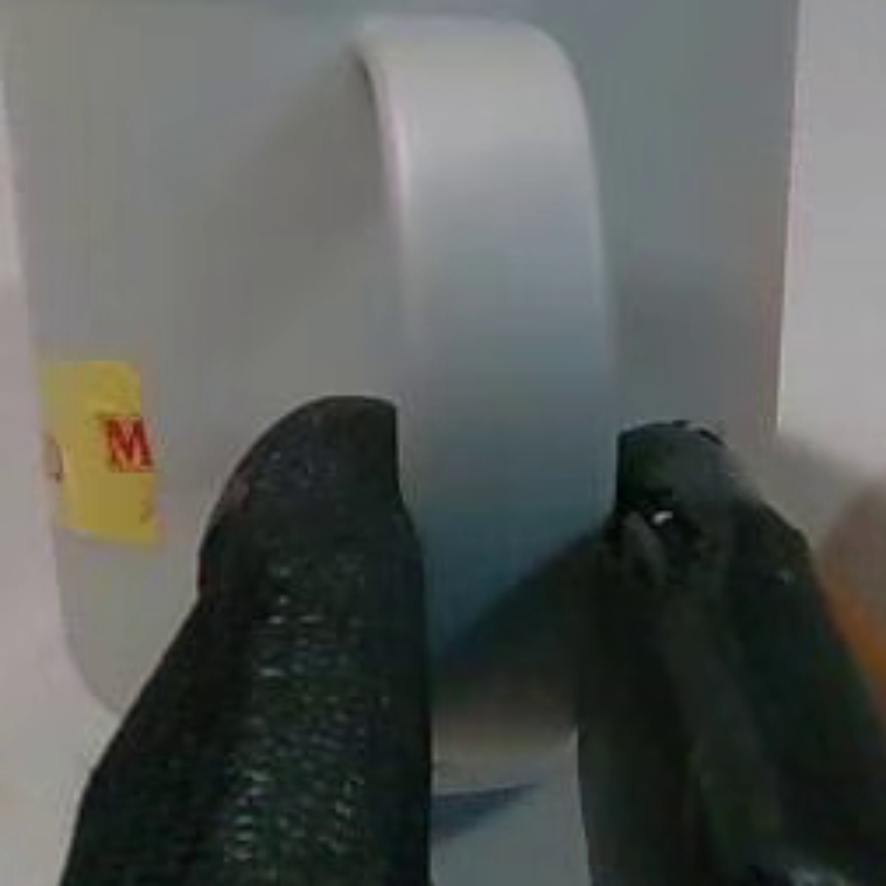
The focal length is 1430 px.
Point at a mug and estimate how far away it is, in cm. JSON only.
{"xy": [421, 134], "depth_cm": 8.7}
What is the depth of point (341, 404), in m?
0.10
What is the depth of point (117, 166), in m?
0.12
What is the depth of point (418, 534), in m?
0.09
